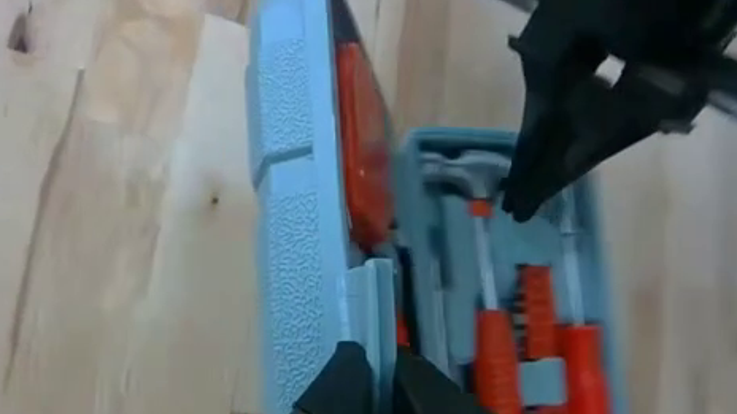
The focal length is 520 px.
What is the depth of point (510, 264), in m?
0.266
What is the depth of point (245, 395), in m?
0.228
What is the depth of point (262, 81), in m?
0.119
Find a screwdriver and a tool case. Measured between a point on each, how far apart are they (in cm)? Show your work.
Screwdriver: pixel (580, 335), depth ~ 26.5 cm
Tool case: pixel (347, 210), depth ~ 11.2 cm
Difference across the image ~ 13.5 cm
Depth difference = 26.5 - 11.2 = 15.3 cm
Straight-line distance = sqrt(difference across the image**2 + depth difference**2) = sqrt(13.5**2 + 15.3**2) = 20.4 cm
